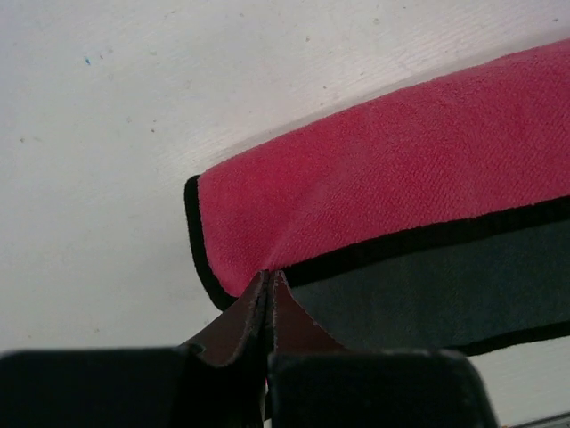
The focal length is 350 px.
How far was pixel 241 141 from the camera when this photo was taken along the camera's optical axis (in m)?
0.23

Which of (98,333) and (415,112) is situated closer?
(415,112)

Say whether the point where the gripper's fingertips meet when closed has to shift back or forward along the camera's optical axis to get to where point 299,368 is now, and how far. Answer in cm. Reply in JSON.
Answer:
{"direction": "back", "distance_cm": 11.6}

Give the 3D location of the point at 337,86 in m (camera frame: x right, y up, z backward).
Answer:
(0.029, 0.082, -0.217)

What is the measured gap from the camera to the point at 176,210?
0.25 m

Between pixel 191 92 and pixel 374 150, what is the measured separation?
0.430 feet

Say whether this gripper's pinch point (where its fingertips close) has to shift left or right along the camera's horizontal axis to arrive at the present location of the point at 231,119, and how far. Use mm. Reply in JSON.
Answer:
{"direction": "left", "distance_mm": 31}

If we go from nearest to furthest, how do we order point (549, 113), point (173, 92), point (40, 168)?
point (549, 113), point (173, 92), point (40, 168)

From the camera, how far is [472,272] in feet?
0.73

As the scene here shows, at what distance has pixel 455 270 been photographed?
224 millimetres

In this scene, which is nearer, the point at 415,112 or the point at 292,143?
the point at 415,112

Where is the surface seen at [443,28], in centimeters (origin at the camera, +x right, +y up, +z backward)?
(9.1, 11.2, -20.4)

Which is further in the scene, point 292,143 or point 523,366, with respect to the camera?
point 523,366

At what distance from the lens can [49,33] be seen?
0.23 meters

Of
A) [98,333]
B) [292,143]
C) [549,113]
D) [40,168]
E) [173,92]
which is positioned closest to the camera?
[549,113]

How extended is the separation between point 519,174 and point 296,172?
4.16 inches

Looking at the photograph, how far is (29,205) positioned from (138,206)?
3.50 inches

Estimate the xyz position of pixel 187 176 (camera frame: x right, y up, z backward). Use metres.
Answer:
(-0.072, 0.028, -0.241)

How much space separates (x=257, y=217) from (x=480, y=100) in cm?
12.5

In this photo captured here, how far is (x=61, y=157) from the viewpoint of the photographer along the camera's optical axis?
0.25 metres

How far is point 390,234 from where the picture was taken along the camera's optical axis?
159mm

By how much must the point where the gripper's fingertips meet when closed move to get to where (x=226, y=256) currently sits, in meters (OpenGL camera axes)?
(-0.027, 0.003, -0.040)

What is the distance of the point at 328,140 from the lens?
0.19 m

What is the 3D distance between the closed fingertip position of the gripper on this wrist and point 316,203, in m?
0.04

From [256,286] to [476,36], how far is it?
0.20 metres

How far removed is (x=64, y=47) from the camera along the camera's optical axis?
233mm

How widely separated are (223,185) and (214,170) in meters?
0.02
